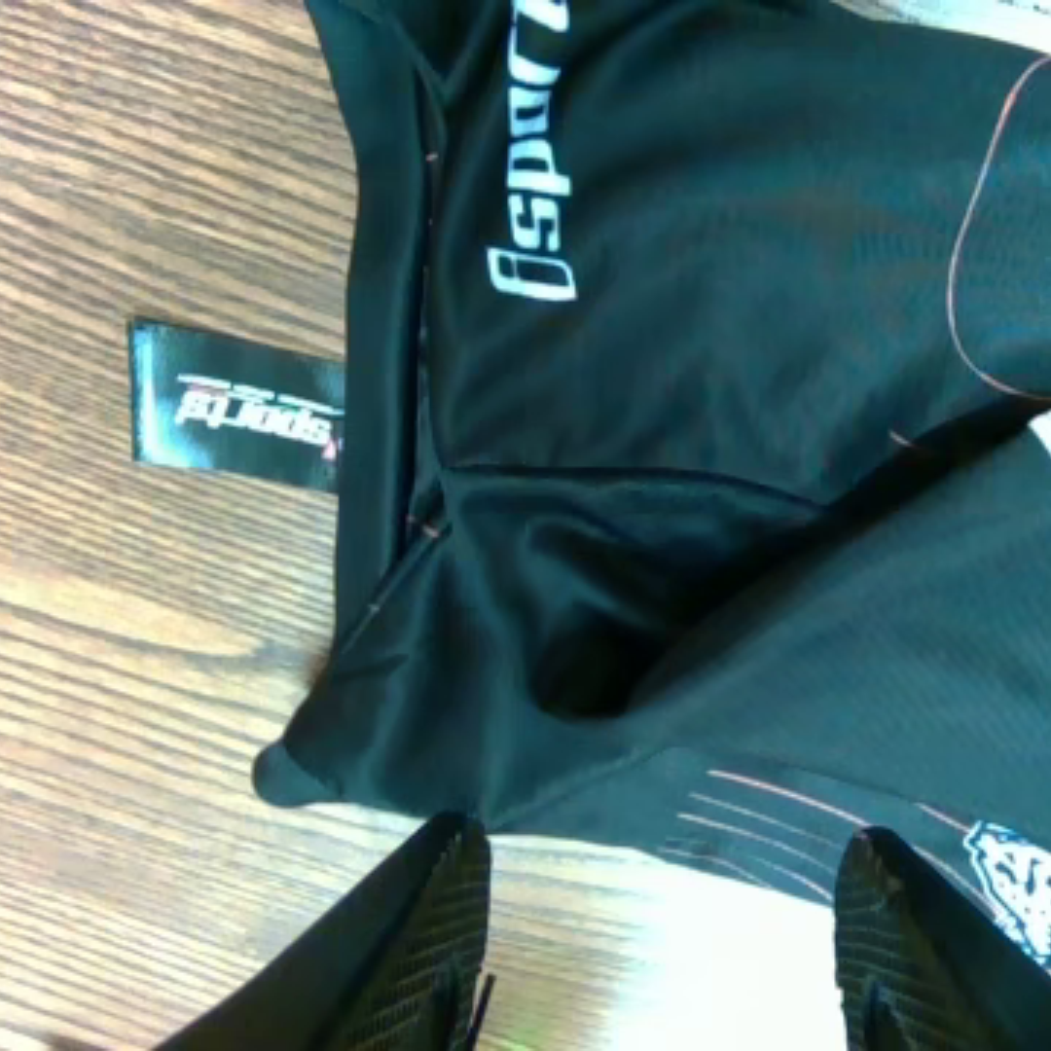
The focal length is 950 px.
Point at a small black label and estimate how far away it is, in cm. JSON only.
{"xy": [235, 401], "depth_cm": 19.1}
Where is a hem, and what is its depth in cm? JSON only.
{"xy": [392, 351], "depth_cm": 17.6}
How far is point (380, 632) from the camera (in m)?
0.20
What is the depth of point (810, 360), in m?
0.17
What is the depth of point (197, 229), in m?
0.17
